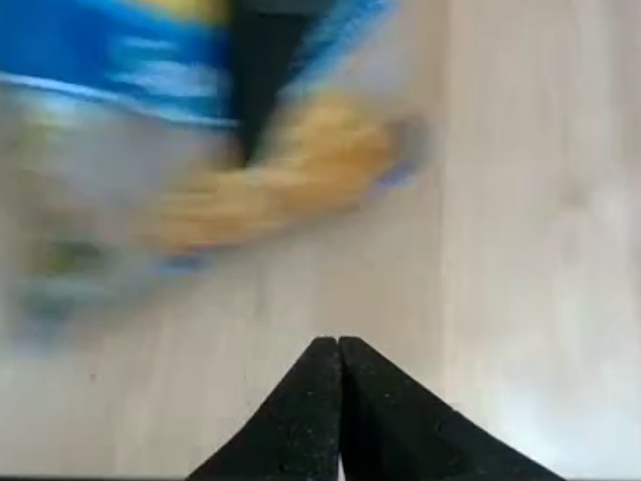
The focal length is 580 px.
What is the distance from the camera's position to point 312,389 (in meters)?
0.08

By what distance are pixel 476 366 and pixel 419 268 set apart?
0.04 m

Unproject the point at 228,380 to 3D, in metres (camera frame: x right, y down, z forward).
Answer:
(-0.026, 0.039, 0.157)

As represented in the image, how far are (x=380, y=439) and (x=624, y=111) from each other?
0.859 feet

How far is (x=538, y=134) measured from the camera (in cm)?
24.9

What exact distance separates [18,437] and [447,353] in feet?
0.42

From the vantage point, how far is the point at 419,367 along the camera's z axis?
183 mm

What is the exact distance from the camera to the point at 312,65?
5.24 inches

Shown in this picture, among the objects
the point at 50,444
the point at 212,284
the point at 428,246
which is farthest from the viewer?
the point at 428,246

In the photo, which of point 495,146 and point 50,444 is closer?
point 50,444

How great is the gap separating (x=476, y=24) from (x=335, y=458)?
9.36 inches

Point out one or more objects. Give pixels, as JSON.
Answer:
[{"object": "packet", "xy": [187, 130]}]

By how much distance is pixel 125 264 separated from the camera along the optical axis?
0.513 feet

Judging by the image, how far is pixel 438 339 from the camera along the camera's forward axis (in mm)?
191

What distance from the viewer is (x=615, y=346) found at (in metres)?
0.22

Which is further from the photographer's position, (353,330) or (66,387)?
(353,330)

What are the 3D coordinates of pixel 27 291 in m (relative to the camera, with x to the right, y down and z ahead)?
(-0.076, 0.013, 0.143)

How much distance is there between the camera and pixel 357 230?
0.633ft
